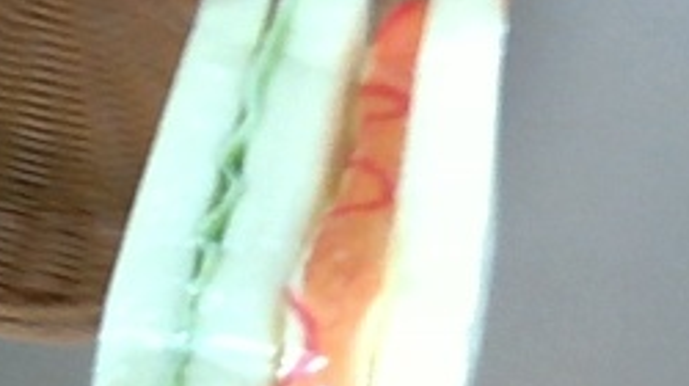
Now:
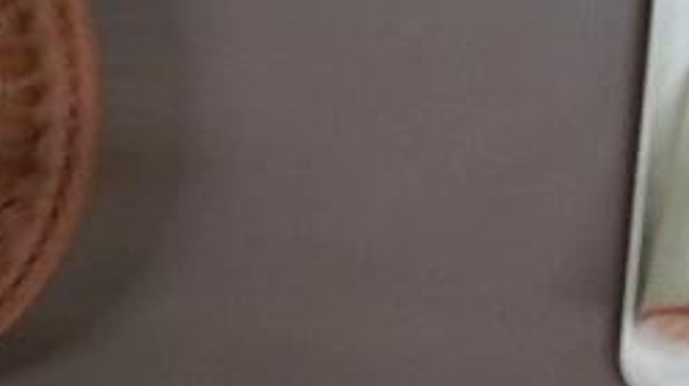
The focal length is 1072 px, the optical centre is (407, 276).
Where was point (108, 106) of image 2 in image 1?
hidden
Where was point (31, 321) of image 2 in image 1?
hidden
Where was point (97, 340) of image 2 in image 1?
hidden
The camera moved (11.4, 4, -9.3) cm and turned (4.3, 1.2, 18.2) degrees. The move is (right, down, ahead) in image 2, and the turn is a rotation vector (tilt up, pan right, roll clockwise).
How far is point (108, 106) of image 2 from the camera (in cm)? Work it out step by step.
Match in image 1: hidden, so can't triangulate
Depth ≈ 50.8 cm
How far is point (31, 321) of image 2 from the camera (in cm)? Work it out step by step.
Match in image 1: hidden, so can't triangulate
Depth ≈ 53.2 cm
